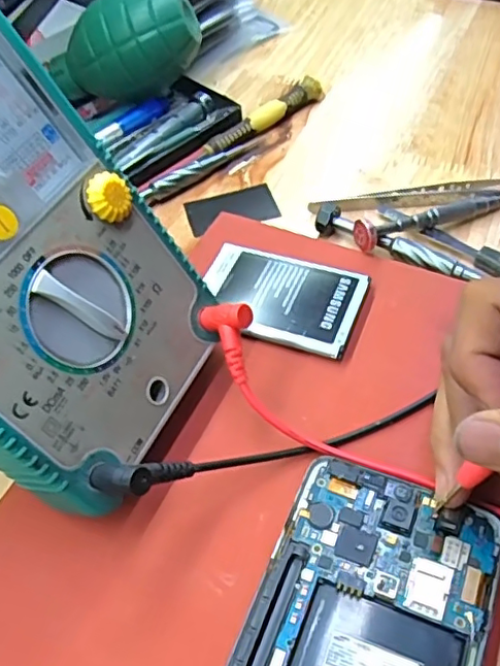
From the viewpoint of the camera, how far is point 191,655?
8.26 inches

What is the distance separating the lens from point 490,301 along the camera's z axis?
19.3 cm

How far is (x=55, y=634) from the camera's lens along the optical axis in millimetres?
217

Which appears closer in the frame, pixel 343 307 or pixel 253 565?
pixel 253 565

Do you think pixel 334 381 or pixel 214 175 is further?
pixel 214 175

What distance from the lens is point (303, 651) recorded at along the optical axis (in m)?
0.207

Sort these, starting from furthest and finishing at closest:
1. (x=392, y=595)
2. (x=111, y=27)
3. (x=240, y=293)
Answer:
(x=111, y=27)
(x=240, y=293)
(x=392, y=595)

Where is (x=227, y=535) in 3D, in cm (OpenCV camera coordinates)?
(-0.9, 7.8, 23.6)

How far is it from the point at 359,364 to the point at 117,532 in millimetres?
124

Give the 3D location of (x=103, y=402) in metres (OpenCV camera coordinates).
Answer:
(-0.053, 0.026, 0.227)

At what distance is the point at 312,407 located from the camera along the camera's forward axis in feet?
0.878

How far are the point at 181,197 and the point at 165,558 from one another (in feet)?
0.717

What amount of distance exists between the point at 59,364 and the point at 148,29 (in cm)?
24.2

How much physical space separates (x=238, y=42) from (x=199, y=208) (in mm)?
178

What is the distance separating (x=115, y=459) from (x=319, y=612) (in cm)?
9.1

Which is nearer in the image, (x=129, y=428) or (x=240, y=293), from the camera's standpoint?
(x=129, y=428)

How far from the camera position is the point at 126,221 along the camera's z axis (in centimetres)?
23.7

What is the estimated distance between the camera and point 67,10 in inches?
17.64

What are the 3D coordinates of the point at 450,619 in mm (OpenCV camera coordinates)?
(68, 98, 204)

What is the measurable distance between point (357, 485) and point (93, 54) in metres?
0.299

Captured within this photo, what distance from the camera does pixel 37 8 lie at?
439 millimetres

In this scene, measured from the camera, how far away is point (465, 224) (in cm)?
34.3

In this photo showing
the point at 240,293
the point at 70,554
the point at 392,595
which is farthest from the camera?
the point at 240,293
